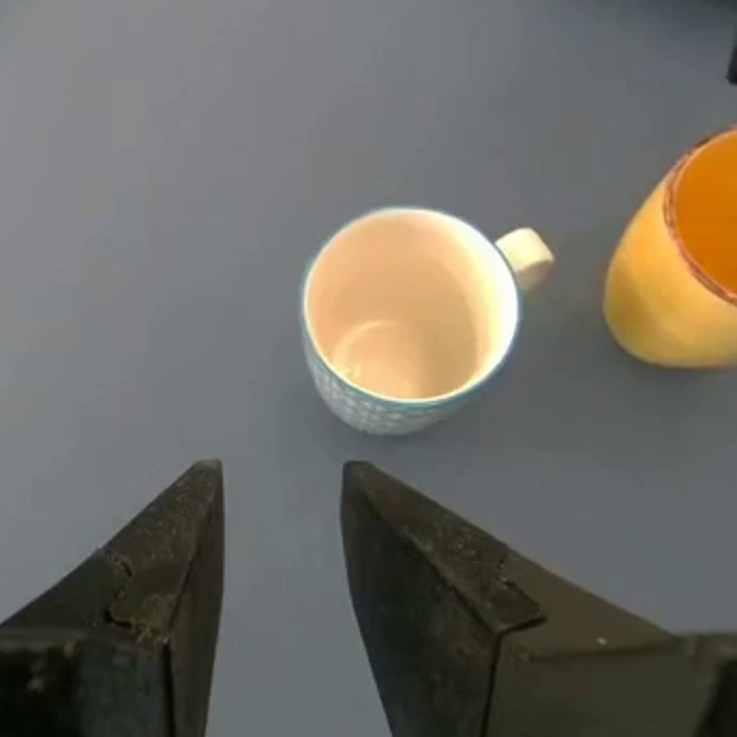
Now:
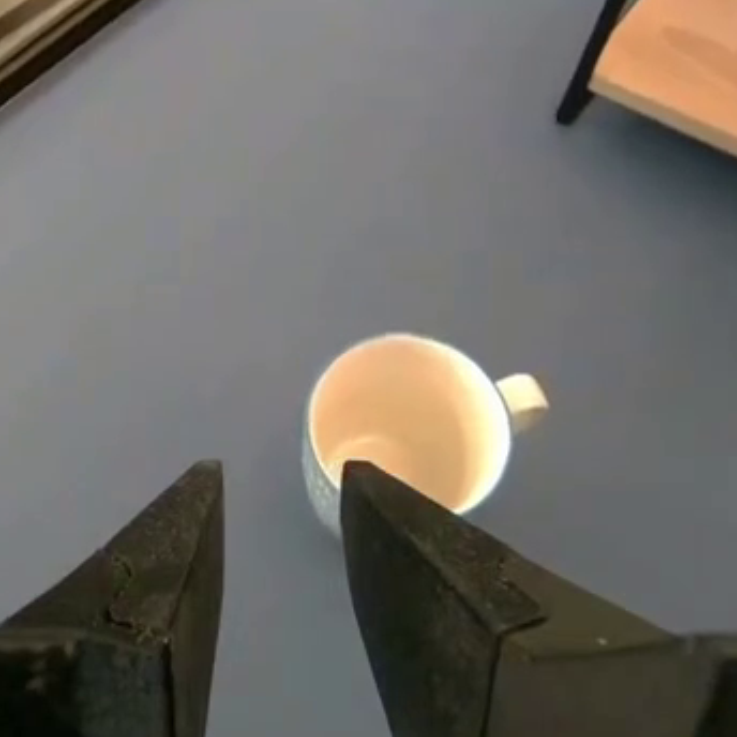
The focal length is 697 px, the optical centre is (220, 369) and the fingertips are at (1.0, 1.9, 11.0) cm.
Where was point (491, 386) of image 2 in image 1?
[492, 248]
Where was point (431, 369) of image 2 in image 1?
[427, 242]
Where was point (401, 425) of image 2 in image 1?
[403, 305]
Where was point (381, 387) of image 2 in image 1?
[377, 269]
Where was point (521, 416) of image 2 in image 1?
[527, 273]
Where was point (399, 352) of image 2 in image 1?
[391, 228]
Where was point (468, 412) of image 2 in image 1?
[470, 281]
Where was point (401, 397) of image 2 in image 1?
[399, 276]
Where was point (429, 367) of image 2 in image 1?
[424, 240]
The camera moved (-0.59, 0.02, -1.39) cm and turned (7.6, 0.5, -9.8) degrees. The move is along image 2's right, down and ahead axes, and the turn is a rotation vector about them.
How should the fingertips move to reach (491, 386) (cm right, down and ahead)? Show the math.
Same point in image 1: (492, 248)
Lens distortion: small
Corrected for the turn = (492, 248) rotated by (-7.6, -0.5, 9.8) degrees = (491, 388)
Shift in y = 388 - 386 = 2 px, too small to triangulate
Depth: about 28.8 cm
Right of the camera = (x - centre x) * depth / focal length = (491 - 220) * 28.8 / 697 = 11.2 cm
Down from the camera = (y - centre y) * depth / focal length = (386 - 369) * 28.8 / 697 = 0.7 cm
From the fingertips = (right, down, depth) - fingertips = (11.2, 0.7, 28.8) - (1.0, 1.9, 11.0) = (10.2, -1.2, 17.8) cm
Between the fingers? no
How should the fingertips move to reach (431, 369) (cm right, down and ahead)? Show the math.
Same point in image 1: (427, 242)
Lens distortion: small
Corrected for the turn = (427, 242) rotated by (-7.6, -0.5, 9.8) degrees = (429, 371)
Shift in x = 429 - 431 = -2 px, too small to triangulate
Depth: about 30.9 cm
Right of the camera = (x - centre x) * depth / focal length = (431 - 220) * 30.9 / 697 = 9.4 cm
Down from the camera = (y - centre y) * depth / focal length = (369 - 369) * 30.9 / 697 = 0.0 cm
From the fingertips = (right, down, depth) - fingertips = (9.4, 0.0, 30.9) - (1.0, 1.9, 11.0) = (8.4, -1.9, 19.9) cm
Between the fingers? no
